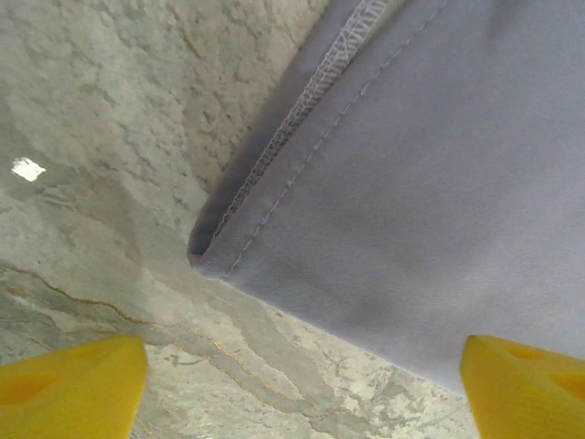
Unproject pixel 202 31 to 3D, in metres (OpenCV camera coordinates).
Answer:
(-0.020, -0.040, 0.075)

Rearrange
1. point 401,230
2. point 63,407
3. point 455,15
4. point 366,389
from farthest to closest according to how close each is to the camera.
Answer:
1. point 366,389
2. point 401,230
3. point 455,15
4. point 63,407

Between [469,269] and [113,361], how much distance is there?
4.25 inches

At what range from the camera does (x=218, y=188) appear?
0.291ft

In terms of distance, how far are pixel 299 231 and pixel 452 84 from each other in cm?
5.6

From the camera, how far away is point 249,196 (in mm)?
91

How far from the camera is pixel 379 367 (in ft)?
0.421

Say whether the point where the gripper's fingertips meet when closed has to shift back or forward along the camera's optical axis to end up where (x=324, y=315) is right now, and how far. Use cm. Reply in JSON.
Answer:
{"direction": "forward", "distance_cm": 2.0}

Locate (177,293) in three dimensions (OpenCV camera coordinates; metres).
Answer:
(-0.032, 0.020, 0.097)

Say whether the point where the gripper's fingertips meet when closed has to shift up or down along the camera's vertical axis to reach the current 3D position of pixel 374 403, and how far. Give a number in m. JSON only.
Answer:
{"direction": "down", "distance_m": 0.035}

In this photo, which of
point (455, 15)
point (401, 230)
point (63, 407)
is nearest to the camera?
point (63, 407)

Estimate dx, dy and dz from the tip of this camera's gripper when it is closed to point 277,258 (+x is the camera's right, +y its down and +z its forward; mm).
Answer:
(-7, -24, 8)

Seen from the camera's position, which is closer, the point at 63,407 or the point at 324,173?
the point at 63,407

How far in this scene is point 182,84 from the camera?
0.078m

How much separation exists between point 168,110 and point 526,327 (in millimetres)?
149

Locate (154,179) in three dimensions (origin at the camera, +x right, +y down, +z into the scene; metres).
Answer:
(-0.033, -0.010, 0.084)

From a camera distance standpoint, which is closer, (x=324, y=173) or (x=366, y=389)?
(x=324, y=173)

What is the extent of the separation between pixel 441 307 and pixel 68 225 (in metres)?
0.115

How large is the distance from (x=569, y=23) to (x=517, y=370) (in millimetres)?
90

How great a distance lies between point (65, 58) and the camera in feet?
0.233

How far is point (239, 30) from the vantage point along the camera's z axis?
0.251 feet

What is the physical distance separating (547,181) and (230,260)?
10.2 cm

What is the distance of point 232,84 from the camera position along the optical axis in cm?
8.0

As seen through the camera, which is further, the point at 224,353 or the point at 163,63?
the point at 224,353

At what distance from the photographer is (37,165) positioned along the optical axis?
0.077 m

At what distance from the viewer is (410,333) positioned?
125 millimetres

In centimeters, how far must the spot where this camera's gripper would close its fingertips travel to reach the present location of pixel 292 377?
3.2
